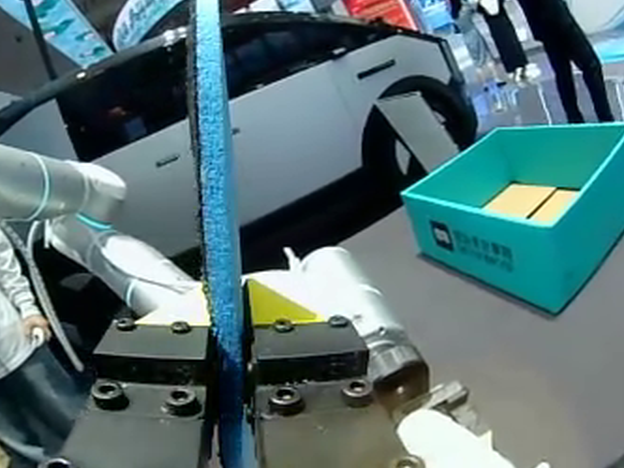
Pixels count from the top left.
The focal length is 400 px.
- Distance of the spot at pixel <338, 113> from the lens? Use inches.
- 104.4 in
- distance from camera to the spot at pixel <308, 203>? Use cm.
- 273.9 cm
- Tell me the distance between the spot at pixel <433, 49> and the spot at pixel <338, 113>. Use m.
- 1.017 m
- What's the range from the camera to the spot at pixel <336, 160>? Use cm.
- 271.9 cm
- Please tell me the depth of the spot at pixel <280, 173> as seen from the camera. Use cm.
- 261.7 cm
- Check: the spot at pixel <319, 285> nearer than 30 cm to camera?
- no
